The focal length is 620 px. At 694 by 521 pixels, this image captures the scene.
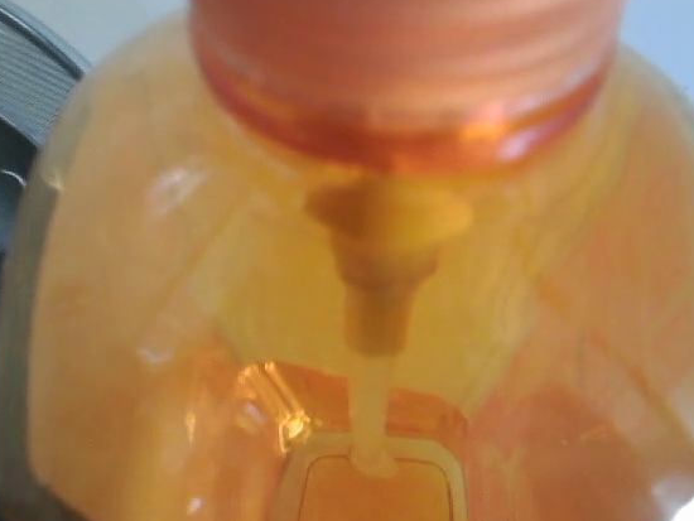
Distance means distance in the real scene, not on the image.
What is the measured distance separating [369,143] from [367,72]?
38 millimetres

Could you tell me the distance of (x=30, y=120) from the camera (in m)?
0.187

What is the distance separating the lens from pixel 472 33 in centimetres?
32.1

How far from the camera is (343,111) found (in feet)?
1.107

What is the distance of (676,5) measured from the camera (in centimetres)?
28.0

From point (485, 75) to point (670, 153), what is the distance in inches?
4.03

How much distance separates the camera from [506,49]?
0.324 m

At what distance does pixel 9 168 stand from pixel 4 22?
5.0 centimetres

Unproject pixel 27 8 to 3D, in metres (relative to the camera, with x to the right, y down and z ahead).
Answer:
(-0.143, -0.113, 0.283)

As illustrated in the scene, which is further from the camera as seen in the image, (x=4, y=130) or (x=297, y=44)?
(x=297, y=44)

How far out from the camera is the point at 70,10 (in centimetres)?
29.2

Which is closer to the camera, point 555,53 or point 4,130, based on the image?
point 4,130

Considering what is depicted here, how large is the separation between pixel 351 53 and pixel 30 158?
0.188 meters

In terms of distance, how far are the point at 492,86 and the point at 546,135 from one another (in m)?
0.040

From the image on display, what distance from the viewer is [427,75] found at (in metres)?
0.332

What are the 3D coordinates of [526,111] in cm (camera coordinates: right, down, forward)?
(9.8, -8.1, 33.4)

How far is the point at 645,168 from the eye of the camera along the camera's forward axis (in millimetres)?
311

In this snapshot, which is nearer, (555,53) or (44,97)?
(44,97)

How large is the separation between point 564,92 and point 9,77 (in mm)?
259

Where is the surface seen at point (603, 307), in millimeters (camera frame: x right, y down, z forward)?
(119, 22, 287)

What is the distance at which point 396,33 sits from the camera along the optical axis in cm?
32.2
